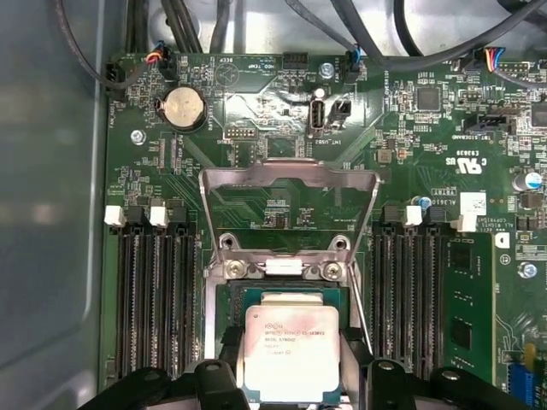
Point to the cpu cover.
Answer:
(291, 175)

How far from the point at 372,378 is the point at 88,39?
18.2 cm

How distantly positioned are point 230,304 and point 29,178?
0.321ft

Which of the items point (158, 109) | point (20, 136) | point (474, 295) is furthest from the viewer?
point (158, 109)

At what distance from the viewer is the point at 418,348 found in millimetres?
162

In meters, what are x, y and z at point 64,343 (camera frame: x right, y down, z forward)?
(-0.088, 0.058, 0.143)

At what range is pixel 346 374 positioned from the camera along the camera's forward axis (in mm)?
133

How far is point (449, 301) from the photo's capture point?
157 millimetres

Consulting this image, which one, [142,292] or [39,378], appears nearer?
[39,378]

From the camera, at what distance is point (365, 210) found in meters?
0.17

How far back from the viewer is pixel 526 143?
0.17 m

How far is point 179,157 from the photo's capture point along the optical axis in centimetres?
17.0

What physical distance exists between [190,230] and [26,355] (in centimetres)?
7.9

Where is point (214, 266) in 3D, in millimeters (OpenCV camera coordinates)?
(-28, 28, 165)

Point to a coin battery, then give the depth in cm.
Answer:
[182, 108], 16.5 cm

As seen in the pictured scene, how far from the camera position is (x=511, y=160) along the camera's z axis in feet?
0.55

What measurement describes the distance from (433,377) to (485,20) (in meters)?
0.19

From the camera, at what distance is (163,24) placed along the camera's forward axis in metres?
0.19

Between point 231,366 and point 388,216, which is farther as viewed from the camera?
point 388,216
